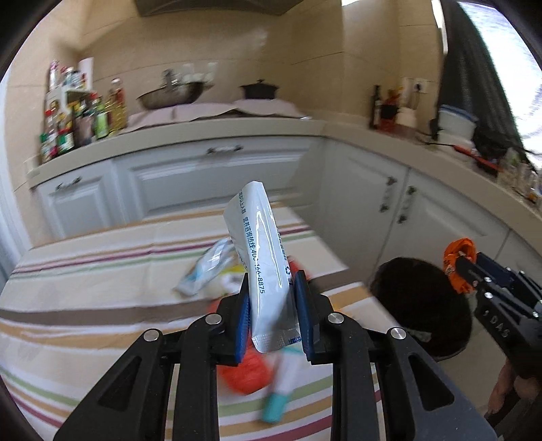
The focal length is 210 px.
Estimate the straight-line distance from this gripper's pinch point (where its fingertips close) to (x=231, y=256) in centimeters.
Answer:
19.9

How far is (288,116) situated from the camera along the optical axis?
69.6 cm

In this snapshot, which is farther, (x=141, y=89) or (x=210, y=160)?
(x=141, y=89)

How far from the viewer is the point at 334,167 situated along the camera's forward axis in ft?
2.557

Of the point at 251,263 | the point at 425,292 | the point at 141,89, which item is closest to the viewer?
the point at 251,263

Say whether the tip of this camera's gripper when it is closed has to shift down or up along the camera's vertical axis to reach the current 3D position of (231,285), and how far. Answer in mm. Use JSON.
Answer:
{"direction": "down", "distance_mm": 32}

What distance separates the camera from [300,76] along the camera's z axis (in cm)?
98.7

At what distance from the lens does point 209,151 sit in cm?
62.3

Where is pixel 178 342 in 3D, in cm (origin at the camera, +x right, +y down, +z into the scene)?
(-3.6, 4.4, 6.4)

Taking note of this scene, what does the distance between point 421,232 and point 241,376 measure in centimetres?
56.9

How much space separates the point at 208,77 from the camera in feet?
2.826

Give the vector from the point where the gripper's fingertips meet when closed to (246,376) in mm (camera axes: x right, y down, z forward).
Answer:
(-22, 87, 6)

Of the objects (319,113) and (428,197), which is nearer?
(428,197)

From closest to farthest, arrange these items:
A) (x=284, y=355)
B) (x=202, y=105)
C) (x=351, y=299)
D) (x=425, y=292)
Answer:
1. (x=284, y=355)
2. (x=351, y=299)
3. (x=425, y=292)
4. (x=202, y=105)

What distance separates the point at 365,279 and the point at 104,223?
3.331ft

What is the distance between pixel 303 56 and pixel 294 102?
12.31 inches

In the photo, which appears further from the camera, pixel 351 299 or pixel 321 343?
pixel 351 299

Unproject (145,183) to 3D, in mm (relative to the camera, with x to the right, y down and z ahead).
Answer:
(-436, -151, 597)

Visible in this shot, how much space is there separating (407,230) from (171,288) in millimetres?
606

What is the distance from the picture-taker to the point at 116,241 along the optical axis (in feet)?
1.075

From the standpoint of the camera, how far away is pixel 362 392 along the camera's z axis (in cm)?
3.8

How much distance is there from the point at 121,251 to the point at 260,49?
4.167 feet

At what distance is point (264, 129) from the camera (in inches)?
25.92

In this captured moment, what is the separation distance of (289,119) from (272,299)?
71.0cm

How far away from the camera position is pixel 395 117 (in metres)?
0.785

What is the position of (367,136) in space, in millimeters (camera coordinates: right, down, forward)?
(296, -286, 564)

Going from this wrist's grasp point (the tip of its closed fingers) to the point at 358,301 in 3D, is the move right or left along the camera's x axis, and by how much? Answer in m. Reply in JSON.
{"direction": "right", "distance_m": 0.112}
